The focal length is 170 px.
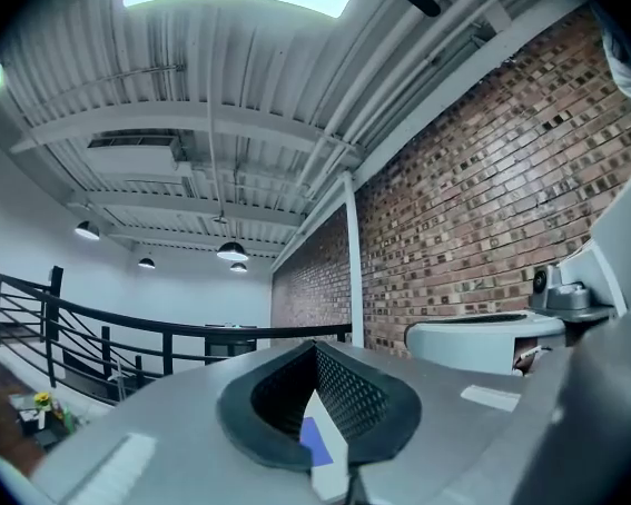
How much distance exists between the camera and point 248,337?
1079 mm

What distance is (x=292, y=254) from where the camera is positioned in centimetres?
398.3

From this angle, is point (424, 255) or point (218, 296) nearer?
point (424, 255)

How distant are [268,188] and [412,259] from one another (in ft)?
7.619

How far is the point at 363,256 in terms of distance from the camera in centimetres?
152.5

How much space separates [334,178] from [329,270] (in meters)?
1.213

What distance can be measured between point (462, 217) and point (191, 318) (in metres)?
6.063

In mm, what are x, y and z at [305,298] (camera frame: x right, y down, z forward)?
(-170, 781, 2777)

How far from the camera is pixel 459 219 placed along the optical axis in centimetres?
75.7

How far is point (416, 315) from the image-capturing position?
92.6 centimetres

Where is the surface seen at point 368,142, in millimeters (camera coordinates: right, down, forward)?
(633, -1319, 1786)

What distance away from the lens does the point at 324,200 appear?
216.7 cm

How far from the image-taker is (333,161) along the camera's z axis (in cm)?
161.1

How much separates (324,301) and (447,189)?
1803 millimetres

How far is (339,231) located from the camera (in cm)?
200.2

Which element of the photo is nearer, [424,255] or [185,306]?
[424,255]

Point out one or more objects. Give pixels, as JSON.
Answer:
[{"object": "notebook", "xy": [315, 439]}]

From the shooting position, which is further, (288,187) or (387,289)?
(288,187)
